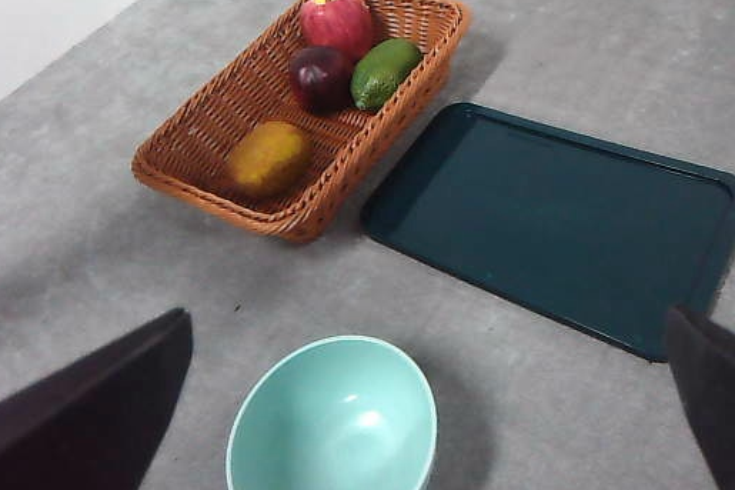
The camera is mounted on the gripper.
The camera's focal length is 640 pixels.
If the camera had to dodge the tray at (560, 225), which way should it dodge, right or left?

Left.

Where should a robot be, left or right of the wicker basket at (203, 162), to push it away from the side edge of the picture it's nearest?

Left.

Suppose a drawer is sized exactly for the yellow-brown fruit. Could the wicker basket at (203, 162) go in it?

No.

Would cropping away the left half of the photo leave the part of the wicker basket at (203, 162) in it?

No.

